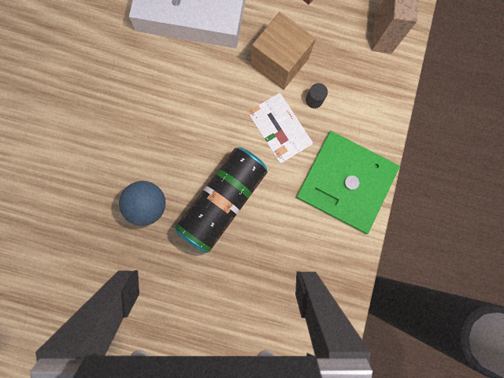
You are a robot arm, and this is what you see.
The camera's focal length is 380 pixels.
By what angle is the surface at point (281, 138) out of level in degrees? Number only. 0
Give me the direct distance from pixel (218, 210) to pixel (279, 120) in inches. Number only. 6
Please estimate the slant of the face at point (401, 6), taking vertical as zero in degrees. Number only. 90
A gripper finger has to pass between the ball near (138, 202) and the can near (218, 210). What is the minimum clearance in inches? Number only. 1
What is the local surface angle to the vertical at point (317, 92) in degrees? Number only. 90
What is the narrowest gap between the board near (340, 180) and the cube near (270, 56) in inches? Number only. 3
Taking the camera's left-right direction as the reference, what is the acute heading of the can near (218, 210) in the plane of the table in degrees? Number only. 54
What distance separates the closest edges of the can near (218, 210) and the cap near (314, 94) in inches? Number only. 4
